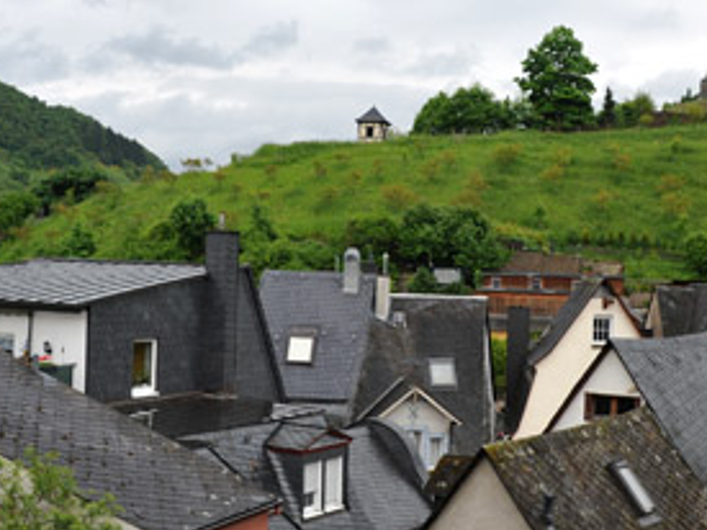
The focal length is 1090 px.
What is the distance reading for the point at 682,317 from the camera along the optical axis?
4927 centimetres

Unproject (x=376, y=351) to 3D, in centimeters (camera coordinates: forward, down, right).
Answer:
(3543, 280, 77)

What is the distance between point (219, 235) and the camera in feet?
93.0

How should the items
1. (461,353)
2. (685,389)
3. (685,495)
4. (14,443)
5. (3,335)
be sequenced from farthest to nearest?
(461,353) > (3,335) > (685,389) > (685,495) > (14,443)

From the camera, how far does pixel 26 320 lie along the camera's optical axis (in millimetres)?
25569

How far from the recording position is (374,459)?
76.4 ft

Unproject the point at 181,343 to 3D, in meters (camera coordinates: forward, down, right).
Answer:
(27.38, 1.94, -4.22)

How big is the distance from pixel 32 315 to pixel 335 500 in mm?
8856

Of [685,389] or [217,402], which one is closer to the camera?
[685,389]

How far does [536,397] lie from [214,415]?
18.1 m

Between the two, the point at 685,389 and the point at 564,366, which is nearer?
the point at 685,389

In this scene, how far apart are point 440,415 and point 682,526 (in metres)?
18.2

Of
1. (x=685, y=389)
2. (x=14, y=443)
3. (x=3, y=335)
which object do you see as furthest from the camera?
(x=3, y=335)

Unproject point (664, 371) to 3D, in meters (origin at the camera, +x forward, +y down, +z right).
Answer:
(20.89, 2.09, 6.08)

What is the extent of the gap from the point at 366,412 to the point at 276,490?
13397 mm

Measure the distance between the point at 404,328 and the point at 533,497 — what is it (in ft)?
73.7

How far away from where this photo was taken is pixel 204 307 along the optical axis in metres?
27.9

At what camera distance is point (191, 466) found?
15.7 meters

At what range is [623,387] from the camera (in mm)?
21643

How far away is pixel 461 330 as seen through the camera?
38.5 metres

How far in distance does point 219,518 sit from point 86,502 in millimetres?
1828

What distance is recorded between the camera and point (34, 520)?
13.1 metres

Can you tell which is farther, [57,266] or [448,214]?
[448,214]
